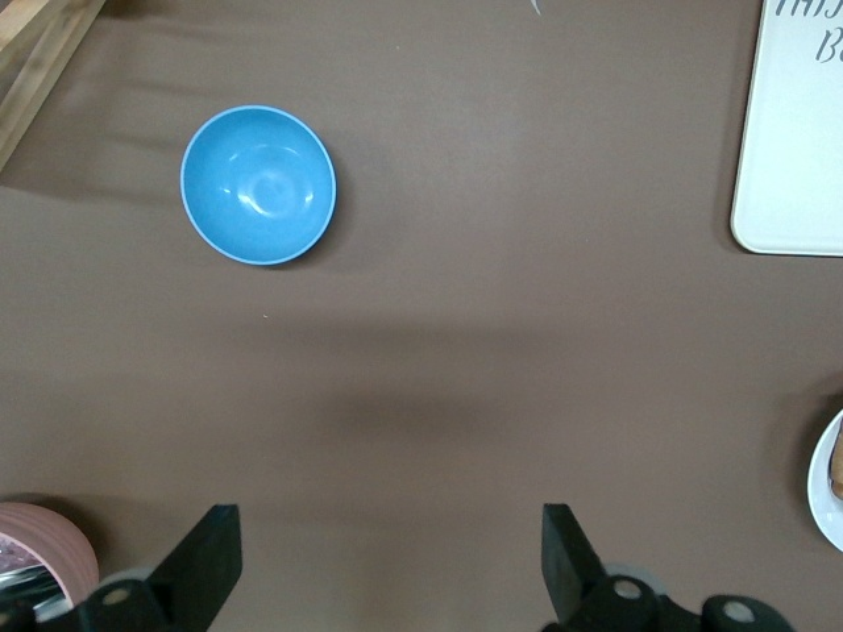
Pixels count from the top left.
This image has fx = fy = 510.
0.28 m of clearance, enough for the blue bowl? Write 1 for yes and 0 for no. 1
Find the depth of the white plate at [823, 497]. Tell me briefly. Approximately 0.534 m.
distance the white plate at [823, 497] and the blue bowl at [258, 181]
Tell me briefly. About 0.662 m, straight-line.
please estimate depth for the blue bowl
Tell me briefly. 0.479 m.
